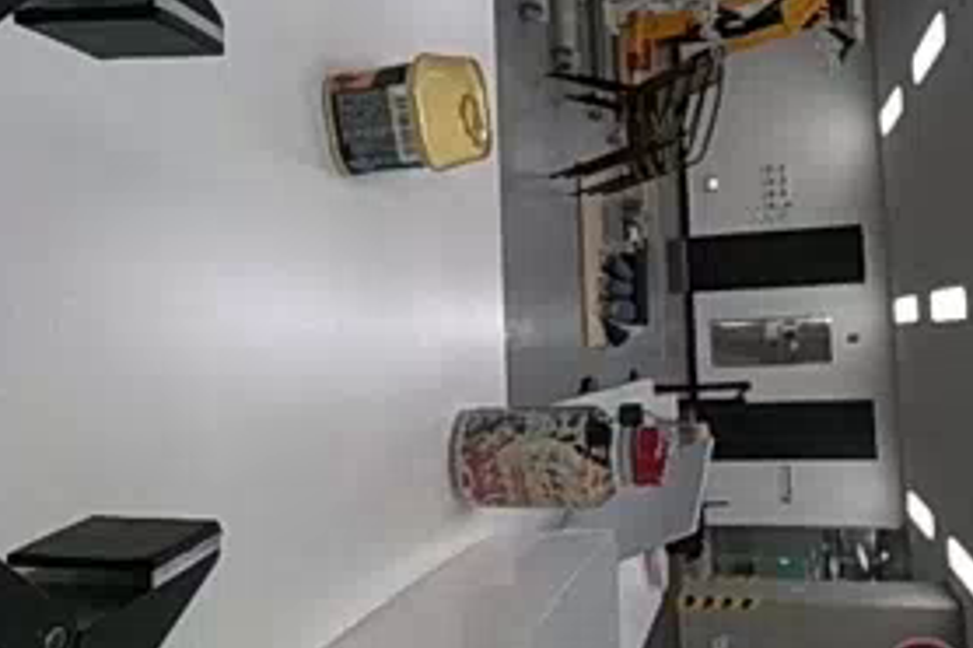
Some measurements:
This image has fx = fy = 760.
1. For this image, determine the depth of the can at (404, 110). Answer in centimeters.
The camera is 35.2 centimeters from the can at (404, 110).
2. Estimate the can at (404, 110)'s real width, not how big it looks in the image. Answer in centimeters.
It's about 4.9 centimeters across.
